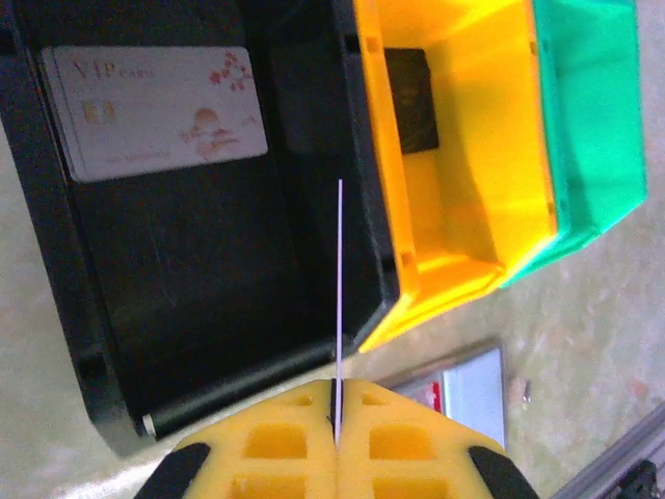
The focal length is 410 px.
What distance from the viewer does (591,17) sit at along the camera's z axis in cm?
27.2

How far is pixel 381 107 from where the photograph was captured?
0.545 ft

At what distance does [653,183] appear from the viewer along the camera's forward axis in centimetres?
47.9

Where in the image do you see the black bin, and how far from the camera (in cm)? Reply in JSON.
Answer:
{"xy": [62, 313], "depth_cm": 11.3}

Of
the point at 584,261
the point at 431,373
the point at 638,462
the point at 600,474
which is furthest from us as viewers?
the point at 638,462

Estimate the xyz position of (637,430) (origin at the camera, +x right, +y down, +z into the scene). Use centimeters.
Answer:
(36.6, 21.8, 48.5)

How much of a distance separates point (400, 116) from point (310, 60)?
102mm

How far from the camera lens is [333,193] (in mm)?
184

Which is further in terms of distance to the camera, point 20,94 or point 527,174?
point 527,174

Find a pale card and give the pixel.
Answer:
(340, 270)

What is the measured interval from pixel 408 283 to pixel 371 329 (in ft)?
0.104

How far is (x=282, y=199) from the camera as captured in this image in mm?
225

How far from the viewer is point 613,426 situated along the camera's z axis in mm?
454

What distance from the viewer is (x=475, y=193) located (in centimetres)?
26.5

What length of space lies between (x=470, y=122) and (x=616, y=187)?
142 mm

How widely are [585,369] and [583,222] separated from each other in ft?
0.586

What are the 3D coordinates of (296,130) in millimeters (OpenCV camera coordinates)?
(-17, -57, 196)

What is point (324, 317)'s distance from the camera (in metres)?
0.220

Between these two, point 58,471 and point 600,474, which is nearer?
point 58,471
